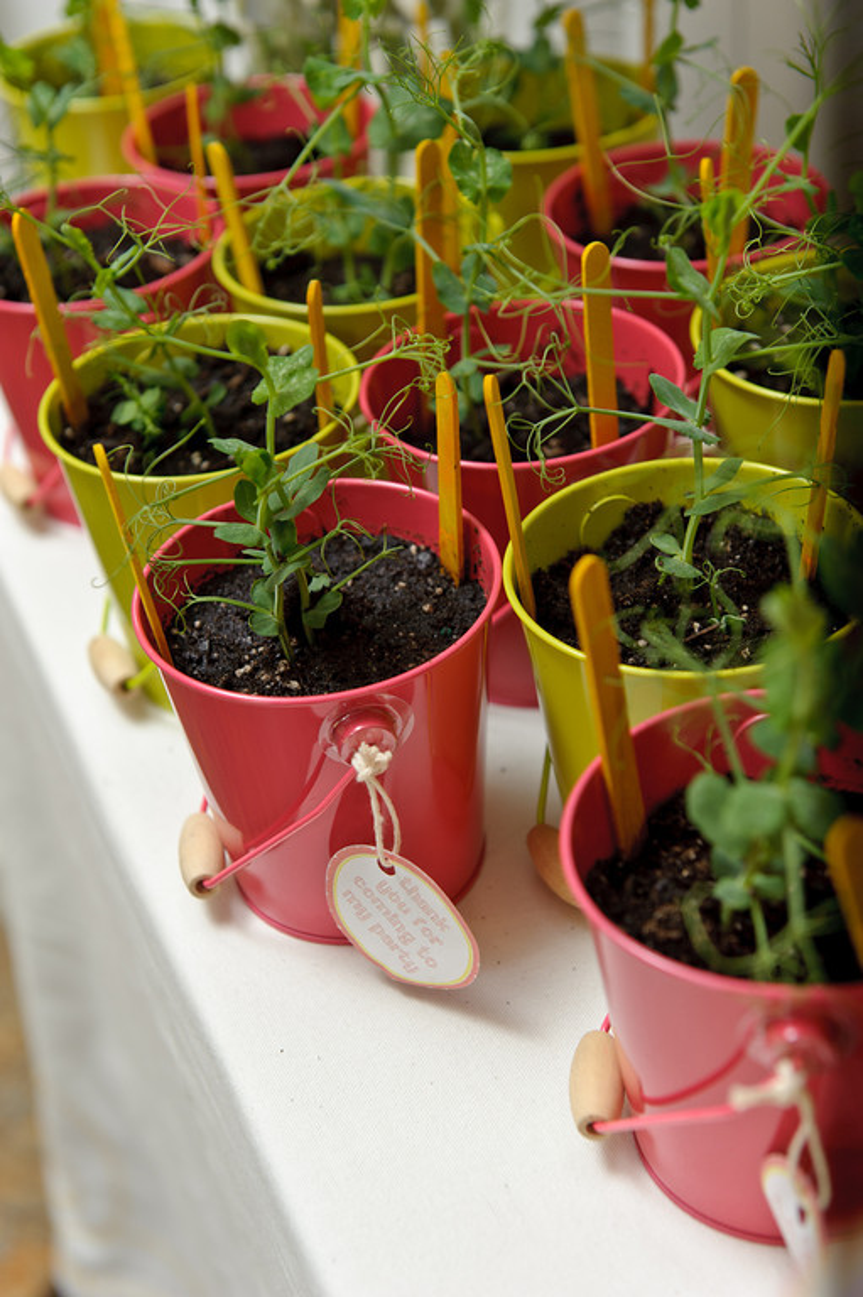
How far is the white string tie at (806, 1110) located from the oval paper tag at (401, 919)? roughly 14.0 centimetres
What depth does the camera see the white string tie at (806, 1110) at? That's 41.1 centimetres.
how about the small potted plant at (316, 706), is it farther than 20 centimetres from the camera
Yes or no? Yes
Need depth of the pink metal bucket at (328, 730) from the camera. The depth is 49.8 centimetres.
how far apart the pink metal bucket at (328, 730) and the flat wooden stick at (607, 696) About 8.7 centimetres.
